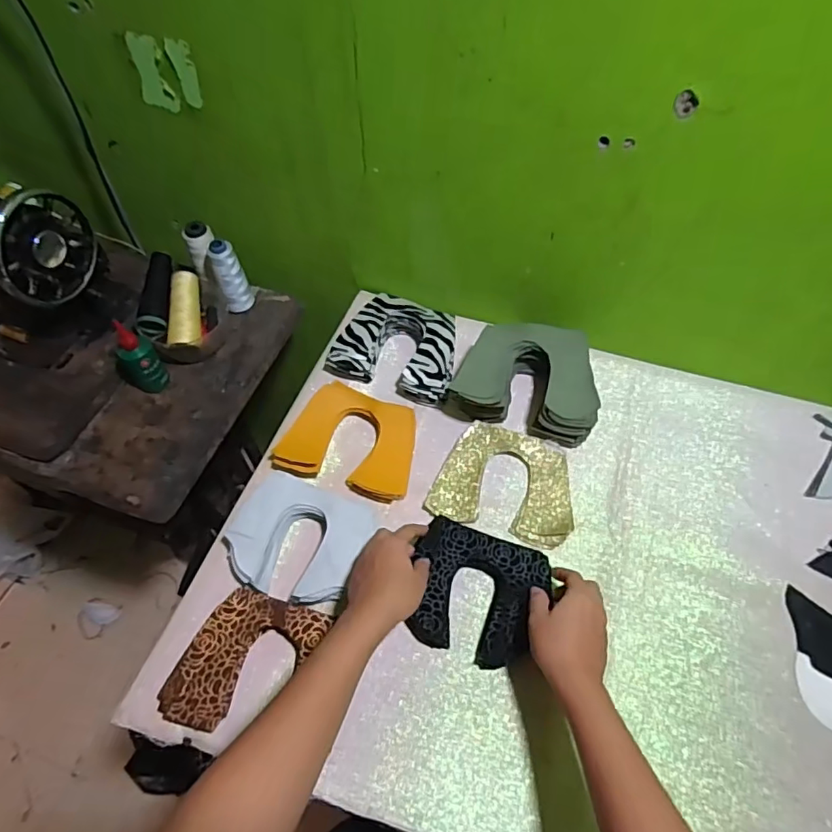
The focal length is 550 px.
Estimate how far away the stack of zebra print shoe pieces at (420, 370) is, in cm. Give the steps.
Endpoints: (334, 339), (452, 377)
True size ≈ 16.9 cm
Apparent size = √((452 − 334)² + (377 − 339)²) = 124 px
Distance = focal length × true size ÷ apparent size = 550 × 16.9 ÷ 124 = 75.0 cm
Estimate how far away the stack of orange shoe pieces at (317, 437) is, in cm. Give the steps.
Endpoints: (272, 447), (407, 489)
True size ≈ 17.2 cm
Apparent size = √((407 − 272)² + (489 − 447)²) = 141 px
Distance = focal length × true size ÷ apparent size = 550 × 17.2 ÷ 141 = 67.1 cm
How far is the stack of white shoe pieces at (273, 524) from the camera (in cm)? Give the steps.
Endpoints: (232, 519), (353, 563)
True size ≈ 14.2 cm
Apparent size = √((353 − 232)² + (563 − 519)²) = 129 px
Distance = focal length × true size ÷ apparent size = 550 × 14.2 ÷ 129 = 60.5 cm
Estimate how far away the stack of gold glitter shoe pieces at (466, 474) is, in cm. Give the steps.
Endpoints: (433, 481), (574, 526)
True size ≈ 17.7 cm
Apparent size = √((574 − 433)² + (526 − 481)²) = 148 px
Distance = focal length × true size ÷ apparent size = 550 × 17.7 ÷ 148 = 65.8 cm
